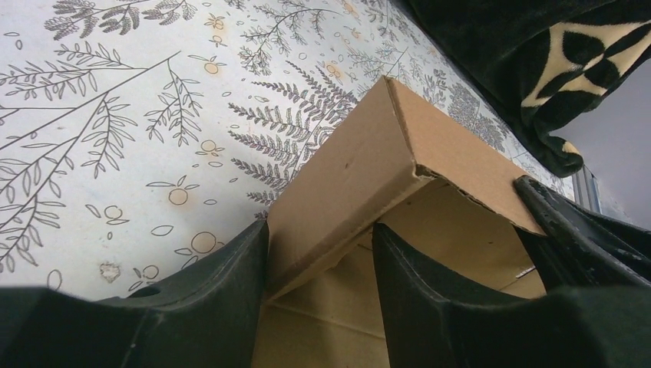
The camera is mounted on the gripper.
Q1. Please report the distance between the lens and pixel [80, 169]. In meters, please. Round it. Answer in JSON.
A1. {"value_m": 0.13}

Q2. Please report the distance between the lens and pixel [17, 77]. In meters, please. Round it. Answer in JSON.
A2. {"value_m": 0.13}

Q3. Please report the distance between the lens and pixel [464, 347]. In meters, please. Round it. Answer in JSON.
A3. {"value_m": 0.06}

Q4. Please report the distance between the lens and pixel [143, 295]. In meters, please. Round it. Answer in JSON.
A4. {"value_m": 0.07}

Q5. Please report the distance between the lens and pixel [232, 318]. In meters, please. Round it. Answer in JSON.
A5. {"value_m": 0.09}

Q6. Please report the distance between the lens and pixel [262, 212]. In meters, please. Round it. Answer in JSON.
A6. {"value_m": 0.17}

